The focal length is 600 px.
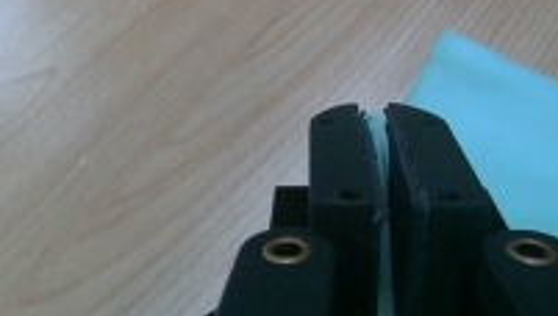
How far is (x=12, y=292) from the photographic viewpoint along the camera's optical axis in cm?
15.7

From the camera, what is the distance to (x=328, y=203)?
7.9cm

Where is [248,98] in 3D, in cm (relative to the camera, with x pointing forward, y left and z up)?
(17.9, 0.9, 1.8)

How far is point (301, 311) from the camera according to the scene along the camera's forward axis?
6.4 centimetres

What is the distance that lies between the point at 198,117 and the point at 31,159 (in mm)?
49

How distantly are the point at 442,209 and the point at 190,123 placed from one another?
0.11m

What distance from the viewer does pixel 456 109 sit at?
167 millimetres

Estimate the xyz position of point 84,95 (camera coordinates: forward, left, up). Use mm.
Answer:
(187, 59, 19)

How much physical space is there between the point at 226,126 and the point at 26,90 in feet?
0.22

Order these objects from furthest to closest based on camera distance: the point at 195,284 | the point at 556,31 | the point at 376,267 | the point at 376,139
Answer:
the point at 556,31 > the point at 195,284 > the point at 376,139 > the point at 376,267

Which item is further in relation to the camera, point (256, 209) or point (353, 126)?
point (256, 209)

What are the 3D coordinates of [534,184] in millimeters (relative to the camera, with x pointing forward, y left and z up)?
(151, -66, -7)

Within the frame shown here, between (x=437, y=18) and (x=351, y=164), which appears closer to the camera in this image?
(x=351, y=164)

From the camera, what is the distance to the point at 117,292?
15.3cm

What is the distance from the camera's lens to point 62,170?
17.4 centimetres

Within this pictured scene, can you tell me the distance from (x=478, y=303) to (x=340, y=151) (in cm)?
3.0

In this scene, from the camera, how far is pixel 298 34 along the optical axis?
0.19 metres

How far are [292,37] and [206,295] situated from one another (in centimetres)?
8.4

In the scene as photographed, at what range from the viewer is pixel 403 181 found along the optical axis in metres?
0.09

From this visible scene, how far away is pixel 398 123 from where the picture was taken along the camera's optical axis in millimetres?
101

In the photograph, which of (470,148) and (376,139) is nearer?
(376,139)

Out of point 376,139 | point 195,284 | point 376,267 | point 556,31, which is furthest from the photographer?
point 556,31
